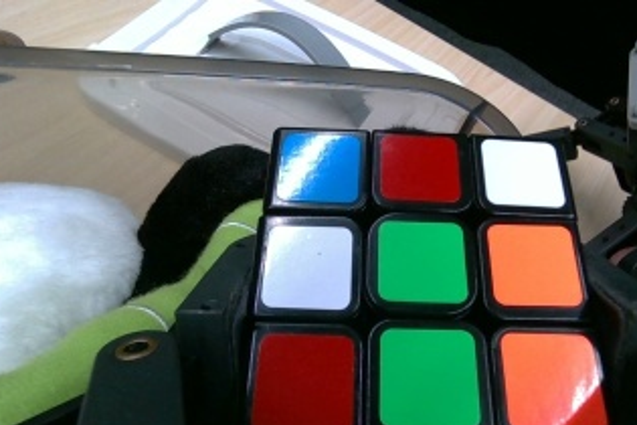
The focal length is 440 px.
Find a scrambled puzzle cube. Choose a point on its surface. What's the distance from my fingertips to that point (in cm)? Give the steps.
Where the fingertips would meet: pixel (403, 272), depth: about 11.4 cm
Scrambled puzzle cube: pixel (423, 290), depth: about 8.1 cm
Ahead = object depth - fingertip depth = 8.1 - 11.4 = -3.3 cm
Right of the fingertips: about 0.1 cm
Down from the fingertips: about 0.1 cm
Total distance = sqrt(ahead^2 + right^2 + down^2) = sqrt((-3.3)^2 + 0.1^2 + 0.1^2) = 3.3 cm
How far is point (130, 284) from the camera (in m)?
0.127
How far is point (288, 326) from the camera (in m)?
0.078
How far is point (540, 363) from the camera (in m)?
0.075
